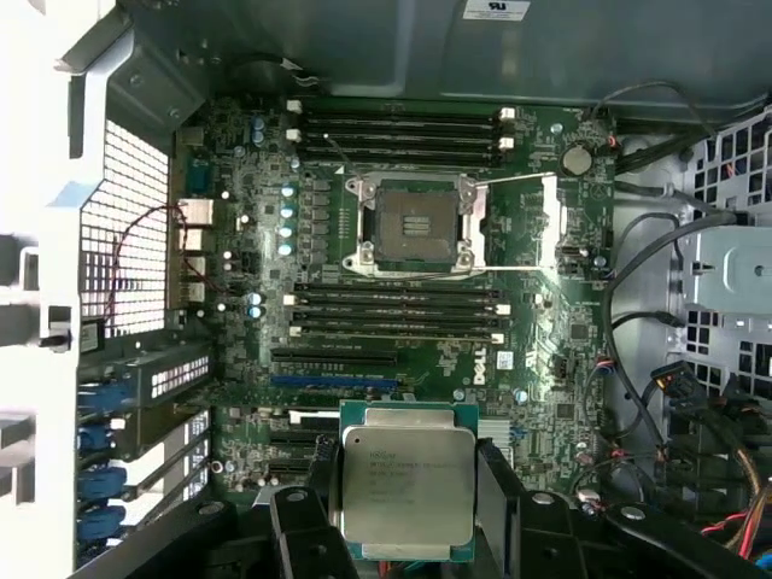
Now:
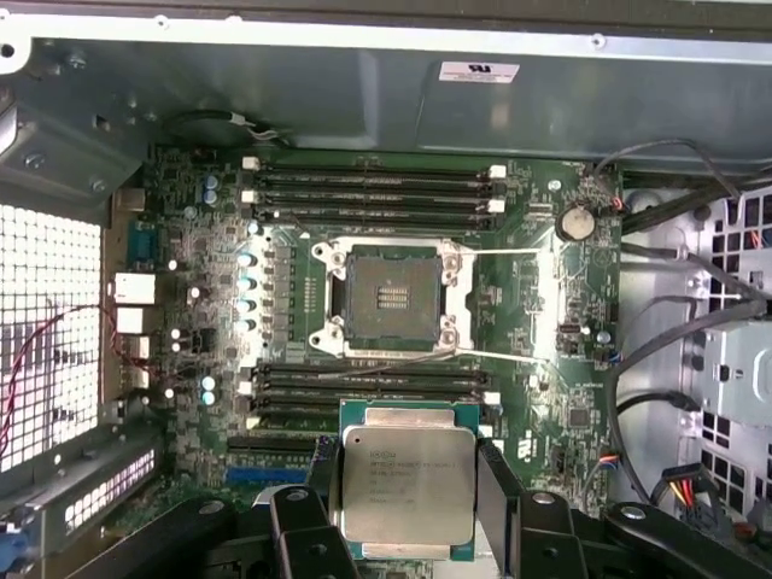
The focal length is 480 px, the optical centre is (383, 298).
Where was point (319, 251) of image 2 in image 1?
[351, 185]
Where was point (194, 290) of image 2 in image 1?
[244, 217]
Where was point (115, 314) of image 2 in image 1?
[177, 234]
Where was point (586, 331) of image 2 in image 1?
[585, 253]
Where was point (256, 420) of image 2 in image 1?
[298, 328]
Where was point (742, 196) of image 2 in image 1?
[719, 135]
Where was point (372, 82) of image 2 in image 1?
[407, 22]
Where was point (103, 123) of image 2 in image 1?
[183, 57]
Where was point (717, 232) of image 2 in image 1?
[698, 170]
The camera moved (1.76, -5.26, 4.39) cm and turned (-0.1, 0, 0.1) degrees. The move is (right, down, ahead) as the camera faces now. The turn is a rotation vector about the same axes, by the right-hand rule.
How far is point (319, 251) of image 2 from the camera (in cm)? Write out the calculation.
Same point in image 1: (351, 185)
Lens distortion: small
Corrected for the turn = (351, 185) rotated by (0.1, 0, -0.1) degrees = (351, 184)
Disparity in y = 184 - 251 = -67 px
Pixels from centre = 184 - 298 = -114 px
Depth = (focal length * move down - pixels from centre * move ahead) / disparity = (480 * (-5.26) - (-114) * 4.39) / (-67) = (-2524.8 - (-500.46)) / (-67) = -2024.34 / (-67) = 30.2 cm
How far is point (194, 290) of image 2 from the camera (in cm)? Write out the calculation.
Same point in image 1: (244, 217)
Lens distortion: small
Corrected for the turn = (244, 217) rotated by (0.1, 0, -0.1) degrees = (244, 216)
Disparity in y = 216 - 290 = -74 px
Pixels from centre = 216 - 298 = -82 px
Depth = (focal length * move down - pixels from centre * move ahead) / disparity = (480 * (-5.26) - (-82) * 4.39) / (-74) = (-2524.8 - (-359.98)) / (-74) = -2164.82 / (-74) = 29.3 cm
